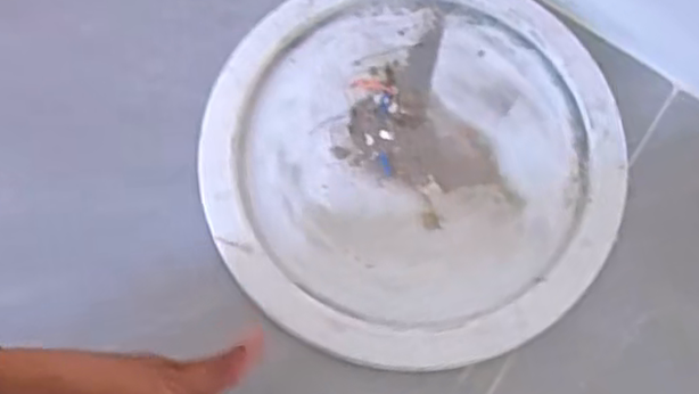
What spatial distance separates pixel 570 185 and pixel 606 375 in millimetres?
132

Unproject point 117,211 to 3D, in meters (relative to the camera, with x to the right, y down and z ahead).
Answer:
(-0.160, 0.009, 0.542)

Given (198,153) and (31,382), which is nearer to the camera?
(31,382)

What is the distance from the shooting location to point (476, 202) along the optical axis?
0.529 metres

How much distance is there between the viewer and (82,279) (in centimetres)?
53.6

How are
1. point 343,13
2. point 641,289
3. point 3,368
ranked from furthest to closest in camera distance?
point 343,13
point 641,289
point 3,368

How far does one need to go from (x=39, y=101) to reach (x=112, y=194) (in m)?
0.100

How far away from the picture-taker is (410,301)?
50.9cm

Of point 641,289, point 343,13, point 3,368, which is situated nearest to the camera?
point 3,368

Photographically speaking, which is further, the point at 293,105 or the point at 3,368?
the point at 293,105

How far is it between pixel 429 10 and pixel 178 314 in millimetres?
282

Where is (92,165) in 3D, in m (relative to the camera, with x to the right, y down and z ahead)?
(-0.181, -0.023, 0.553)

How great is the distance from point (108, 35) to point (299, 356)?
0.287m

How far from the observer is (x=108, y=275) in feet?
1.753

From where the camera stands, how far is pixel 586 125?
532 mm

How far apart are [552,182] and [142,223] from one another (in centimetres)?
28.7

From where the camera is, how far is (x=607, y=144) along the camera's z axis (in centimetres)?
52.5

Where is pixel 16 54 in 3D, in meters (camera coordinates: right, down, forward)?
(-0.251, -0.109, 0.592)

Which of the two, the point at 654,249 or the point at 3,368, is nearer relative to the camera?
the point at 3,368

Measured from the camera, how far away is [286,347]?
0.500m

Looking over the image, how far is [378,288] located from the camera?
513 mm

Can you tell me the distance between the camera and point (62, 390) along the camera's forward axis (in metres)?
0.401

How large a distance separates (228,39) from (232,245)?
158mm
